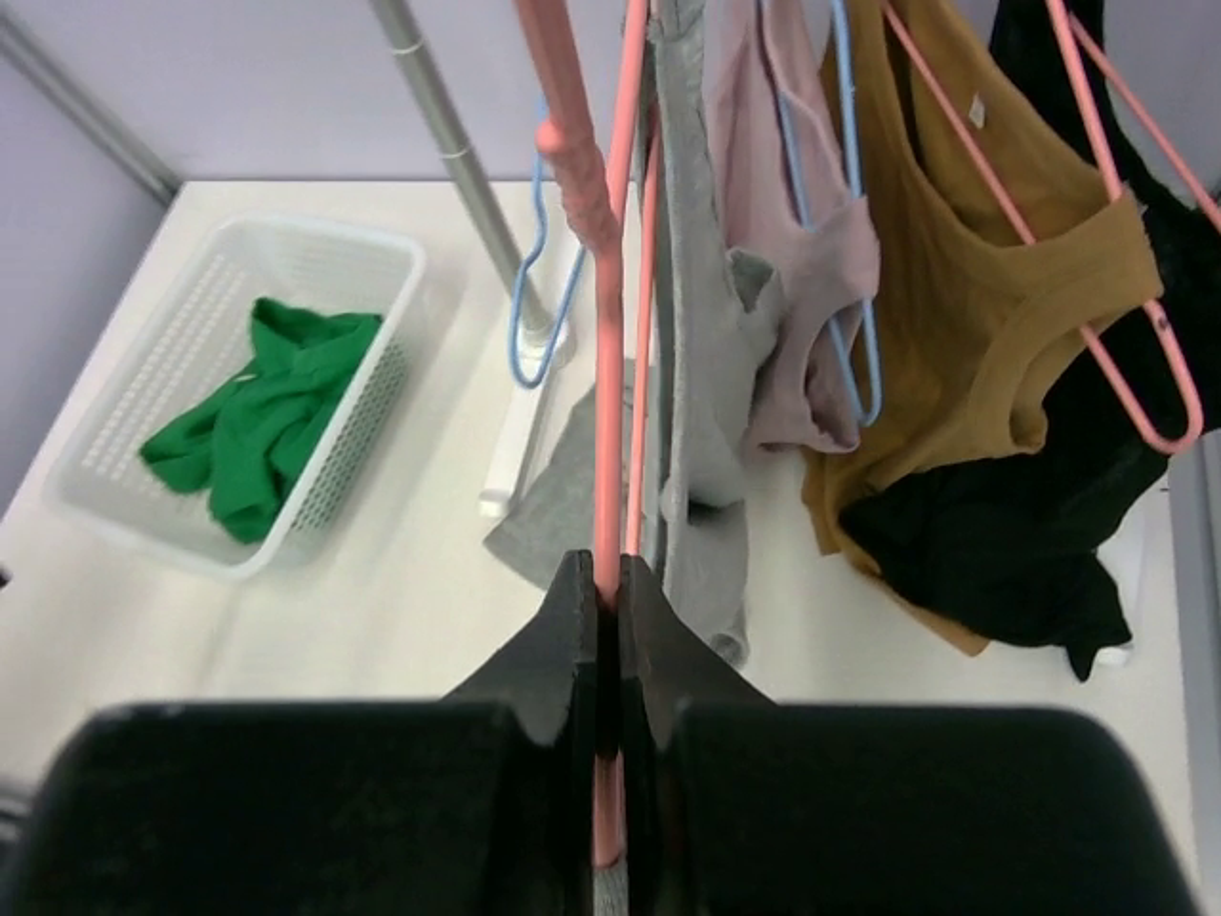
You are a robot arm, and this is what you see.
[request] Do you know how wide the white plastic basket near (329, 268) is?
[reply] about 25.3 centimeters
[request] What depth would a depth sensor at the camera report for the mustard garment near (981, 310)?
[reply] about 39.8 centimeters
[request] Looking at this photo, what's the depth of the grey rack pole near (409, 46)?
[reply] about 43.7 centimeters
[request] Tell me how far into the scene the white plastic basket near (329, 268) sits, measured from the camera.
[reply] about 76.9 centimeters
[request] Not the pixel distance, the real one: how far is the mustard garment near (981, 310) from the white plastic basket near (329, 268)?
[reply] about 63.0 centimeters
